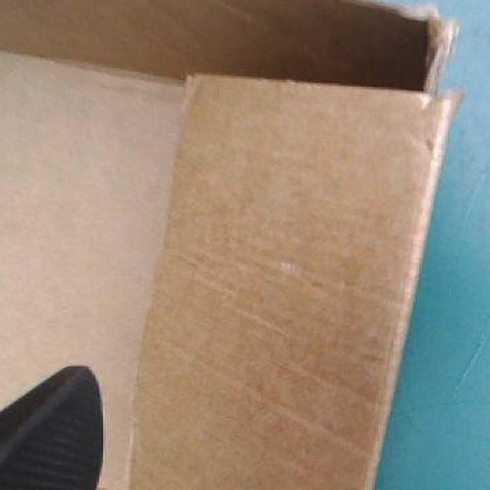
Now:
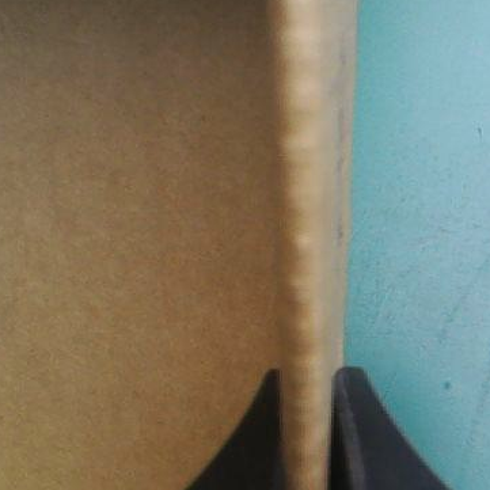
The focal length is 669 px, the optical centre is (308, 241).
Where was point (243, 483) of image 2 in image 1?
on the gripper
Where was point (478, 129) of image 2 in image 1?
out of view
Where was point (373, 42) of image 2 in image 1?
out of view
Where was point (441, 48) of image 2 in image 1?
out of view
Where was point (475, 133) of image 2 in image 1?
out of view
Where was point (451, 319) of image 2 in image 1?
out of view
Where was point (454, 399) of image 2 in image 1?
out of view
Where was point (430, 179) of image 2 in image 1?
out of view
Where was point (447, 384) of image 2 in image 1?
out of view
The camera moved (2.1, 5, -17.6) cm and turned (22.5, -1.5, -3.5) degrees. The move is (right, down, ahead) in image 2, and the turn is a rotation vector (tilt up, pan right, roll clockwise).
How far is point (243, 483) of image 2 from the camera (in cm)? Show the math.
Same point in image 1: it moves with the camera, so can't triangulate
Estimated depth ≈ 8.2 cm
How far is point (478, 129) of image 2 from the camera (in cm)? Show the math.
Same point in image 1: out of view, so can't triangulate
Estimated depth ≈ 45.6 cm
